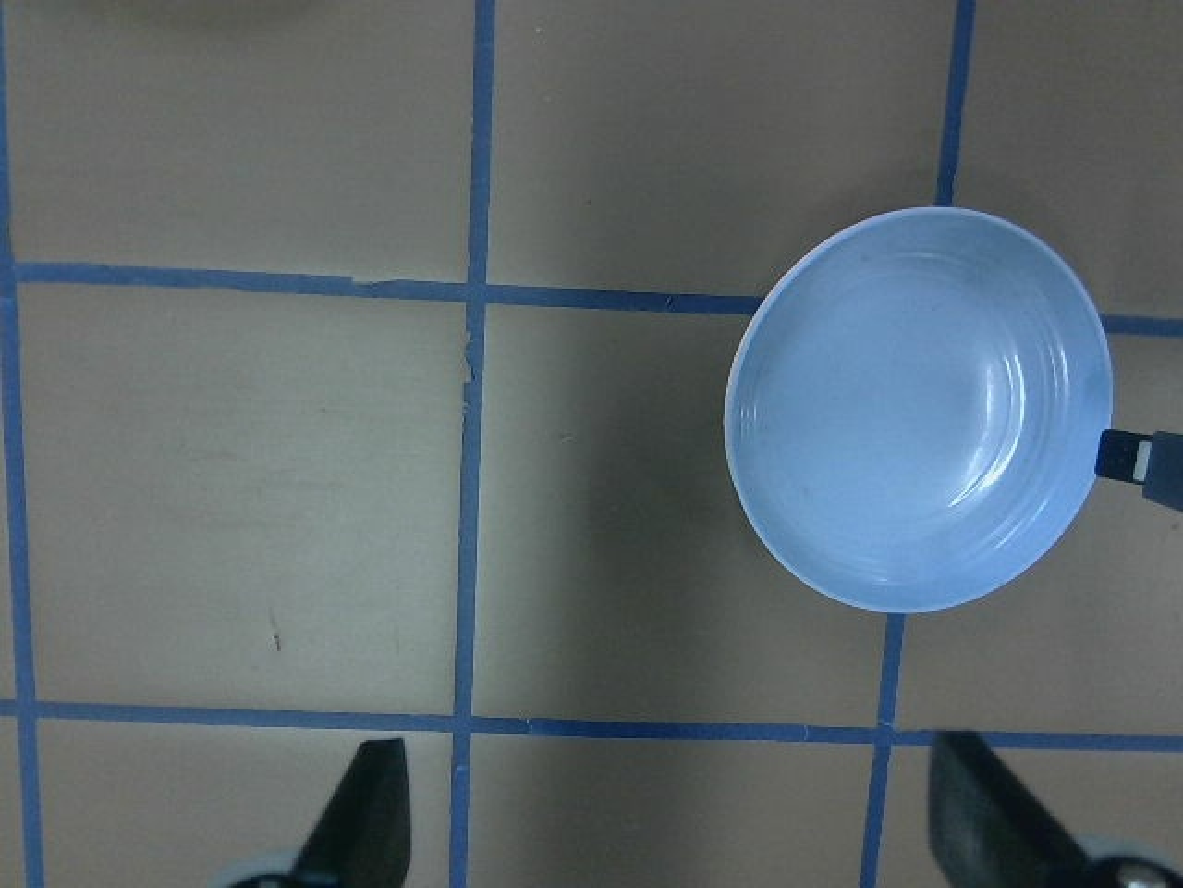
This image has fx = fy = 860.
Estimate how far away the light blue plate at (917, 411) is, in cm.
43.1
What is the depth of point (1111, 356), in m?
0.465
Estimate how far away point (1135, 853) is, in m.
0.511
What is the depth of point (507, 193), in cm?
44.3
